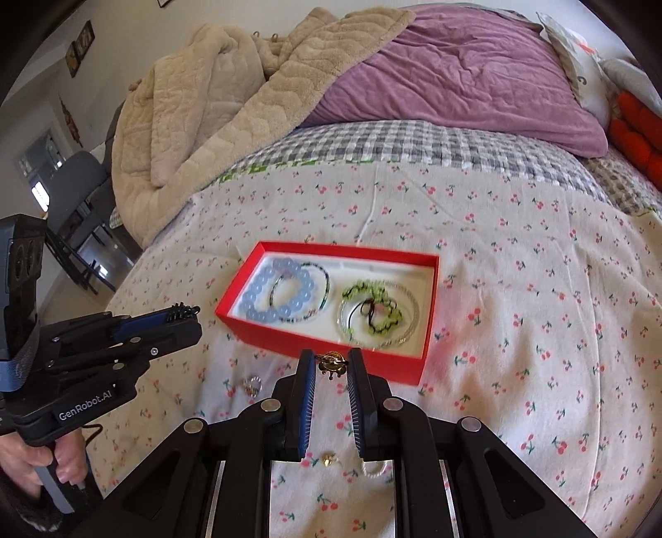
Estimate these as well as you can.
Point 337,289 is how far from the camera?
Roughly 8.7 inches from the viewpoint.
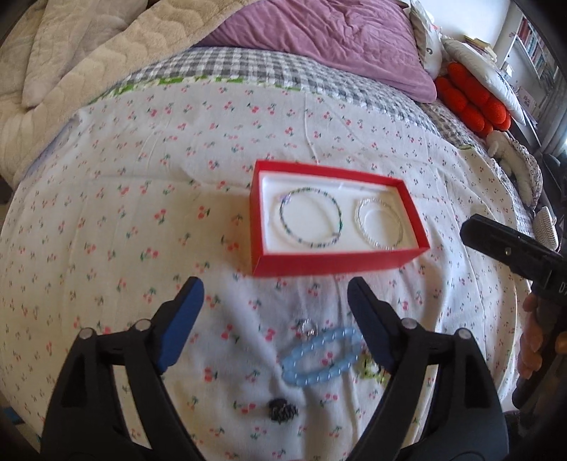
Point 142,272 is how far from the camera?
Roughly 6.7 inches from the viewpoint.
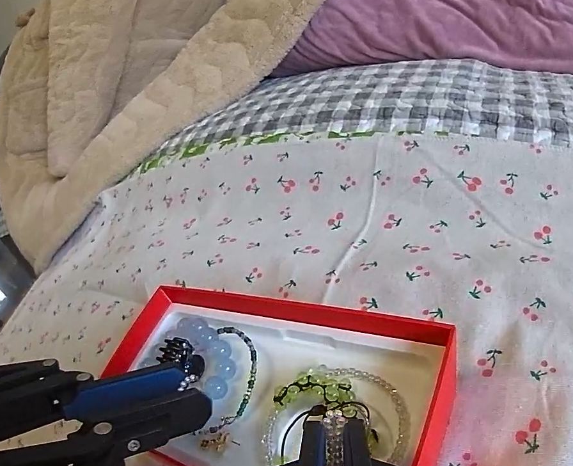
Point 451,128 is how far from the camera?
Roughly 12.1 inches from the viewpoint.
